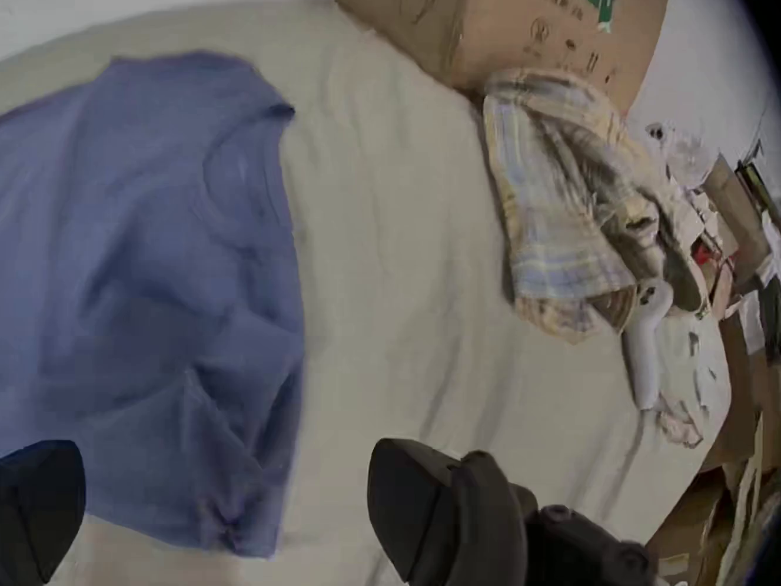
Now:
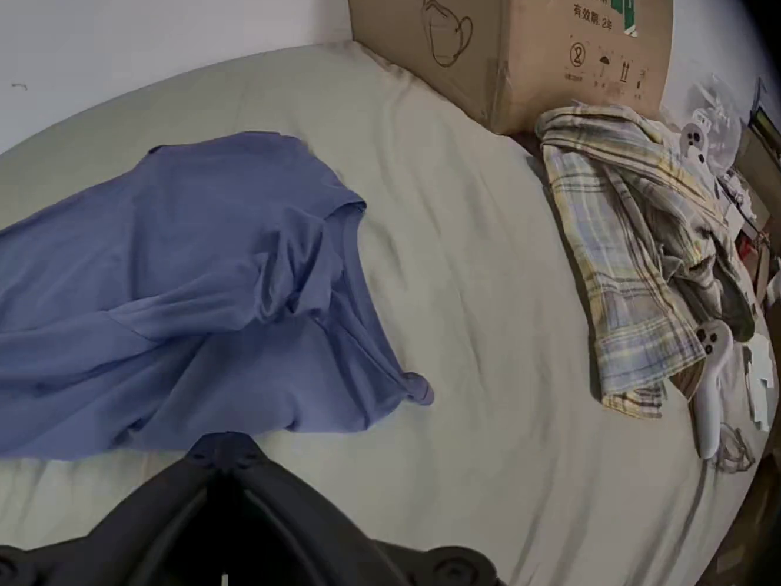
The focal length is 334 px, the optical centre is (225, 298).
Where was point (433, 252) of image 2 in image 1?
[351, 152]
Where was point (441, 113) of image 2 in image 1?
[395, 61]
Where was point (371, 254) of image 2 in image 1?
[290, 148]
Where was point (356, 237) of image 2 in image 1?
[280, 136]
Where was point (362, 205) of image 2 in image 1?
[291, 111]
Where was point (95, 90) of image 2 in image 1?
[75, 18]
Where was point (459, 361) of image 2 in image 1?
[359, 233]
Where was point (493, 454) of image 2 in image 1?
[389, 318]
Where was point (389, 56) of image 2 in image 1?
[363, 15]
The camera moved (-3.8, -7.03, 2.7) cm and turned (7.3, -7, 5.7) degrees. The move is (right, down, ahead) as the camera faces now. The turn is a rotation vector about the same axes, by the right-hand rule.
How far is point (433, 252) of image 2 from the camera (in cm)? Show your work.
Same point in image 1: (351, 152)
Lens distortion: too large to triangulate
Depth by eye ≈ 23.8 cm
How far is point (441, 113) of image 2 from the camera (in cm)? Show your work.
Same point in image 1: (395, 61)
Lens distortion: too large to triangulate
Depth by eye ≈ 35.9 cm
